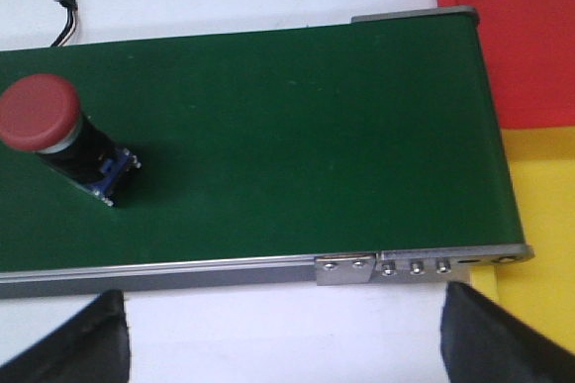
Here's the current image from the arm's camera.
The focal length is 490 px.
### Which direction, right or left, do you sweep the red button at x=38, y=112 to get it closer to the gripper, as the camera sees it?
right

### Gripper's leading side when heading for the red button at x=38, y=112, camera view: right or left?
left

